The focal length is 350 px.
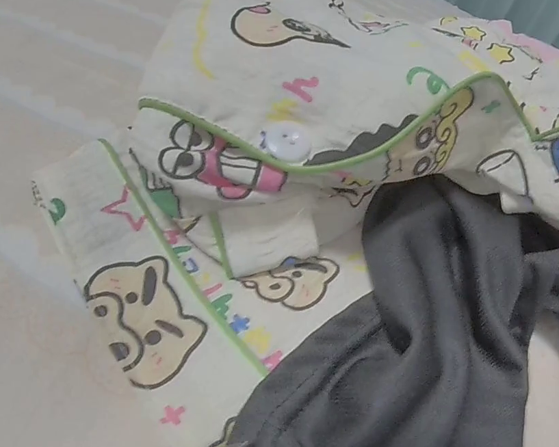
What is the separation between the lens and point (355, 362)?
0.114 meters

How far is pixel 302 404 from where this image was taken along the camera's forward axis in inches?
4.00

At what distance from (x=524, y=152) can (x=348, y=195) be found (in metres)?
0.077

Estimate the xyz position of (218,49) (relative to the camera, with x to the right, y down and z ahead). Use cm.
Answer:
(-2.5, -6.2, 12.9)

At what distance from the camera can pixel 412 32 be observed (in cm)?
15.9

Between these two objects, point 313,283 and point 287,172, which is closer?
point 287,172

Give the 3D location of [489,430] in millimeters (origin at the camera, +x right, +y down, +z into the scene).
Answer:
(71, 75, 98)

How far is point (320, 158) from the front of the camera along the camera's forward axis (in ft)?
0.403

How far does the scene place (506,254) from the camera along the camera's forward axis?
12.8 cm

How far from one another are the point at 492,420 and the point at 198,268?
13.1 cm

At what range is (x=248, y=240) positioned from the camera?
0.472ft

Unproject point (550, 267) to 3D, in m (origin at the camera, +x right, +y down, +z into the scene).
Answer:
(0.115, 0.017, 0.122)

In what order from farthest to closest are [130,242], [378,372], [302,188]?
[130,242]
[302,188]
[378,372]

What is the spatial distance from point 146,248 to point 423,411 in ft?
0.410

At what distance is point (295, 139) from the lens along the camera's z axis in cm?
12.2

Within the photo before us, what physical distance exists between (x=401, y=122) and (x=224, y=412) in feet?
0.374

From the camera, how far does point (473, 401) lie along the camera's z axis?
10.7 cm

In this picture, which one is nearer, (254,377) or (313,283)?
(254,377)

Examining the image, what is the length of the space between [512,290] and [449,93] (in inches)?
3.38

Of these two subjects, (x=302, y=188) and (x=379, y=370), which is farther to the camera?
(x=302, y=188)

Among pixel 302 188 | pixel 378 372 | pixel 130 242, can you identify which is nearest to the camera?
pixel 378 372

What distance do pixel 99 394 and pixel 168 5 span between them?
1.223 feet

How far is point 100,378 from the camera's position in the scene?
11.6 centimetres
